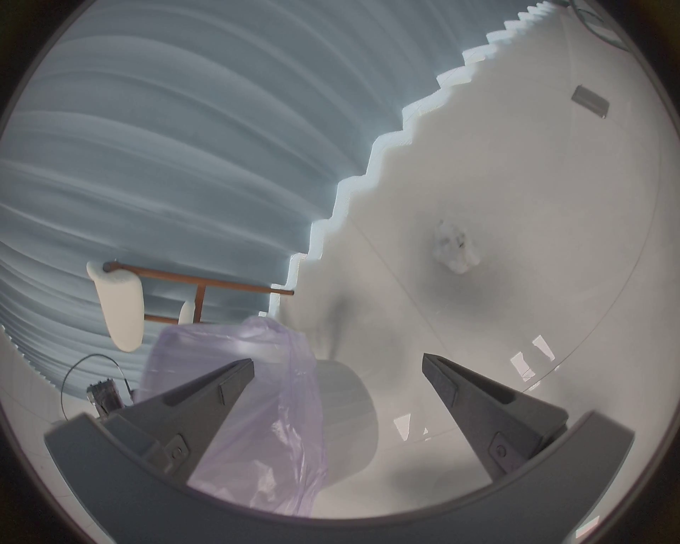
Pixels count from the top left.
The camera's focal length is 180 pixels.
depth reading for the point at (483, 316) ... 30.8 cm
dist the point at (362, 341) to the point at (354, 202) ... 48.2 cm
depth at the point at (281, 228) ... 66.1 cm
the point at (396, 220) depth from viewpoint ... 50.9 cm
